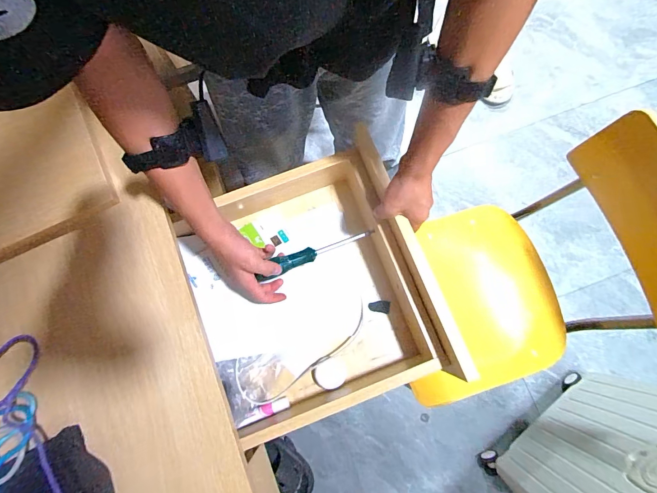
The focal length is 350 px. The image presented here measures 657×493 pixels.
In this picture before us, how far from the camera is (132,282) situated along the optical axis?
0.46m

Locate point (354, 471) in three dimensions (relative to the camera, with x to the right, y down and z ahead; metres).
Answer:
(0.077, 0.671, 1.057)

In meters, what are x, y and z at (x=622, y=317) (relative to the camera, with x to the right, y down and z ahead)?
(0.955, 0.230, 1.150)

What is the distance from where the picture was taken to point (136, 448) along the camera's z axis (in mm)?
419

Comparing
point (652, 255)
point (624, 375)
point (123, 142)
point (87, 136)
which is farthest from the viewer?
point (624, 375)

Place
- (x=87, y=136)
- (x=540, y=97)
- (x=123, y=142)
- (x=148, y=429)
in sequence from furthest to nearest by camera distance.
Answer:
(x=540, y=97) > (x=87, y=136) > (x=148, y=429) > (x=123, y=142)

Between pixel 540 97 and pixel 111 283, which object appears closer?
pixel 111 283

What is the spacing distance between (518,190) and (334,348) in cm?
97.6

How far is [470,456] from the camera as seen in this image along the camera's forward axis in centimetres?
105.6

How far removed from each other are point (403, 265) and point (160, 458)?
1.293 feet

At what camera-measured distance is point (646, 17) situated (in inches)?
53.17

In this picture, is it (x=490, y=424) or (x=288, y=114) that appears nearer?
(x=288, y=114)

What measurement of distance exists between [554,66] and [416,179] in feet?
4.32

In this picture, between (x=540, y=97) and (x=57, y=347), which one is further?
(x=540, y=97)

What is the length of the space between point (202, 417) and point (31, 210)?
35.7 cm

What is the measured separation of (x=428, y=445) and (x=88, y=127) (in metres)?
1.14

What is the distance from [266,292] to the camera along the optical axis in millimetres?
537

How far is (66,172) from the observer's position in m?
0.48

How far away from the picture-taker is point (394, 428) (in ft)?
3.53

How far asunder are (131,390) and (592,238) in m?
1.34

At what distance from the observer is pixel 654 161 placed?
0.52 m

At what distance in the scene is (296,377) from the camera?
566mm

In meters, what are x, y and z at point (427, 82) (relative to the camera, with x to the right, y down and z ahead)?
(0.102, -0.169, 0.366)
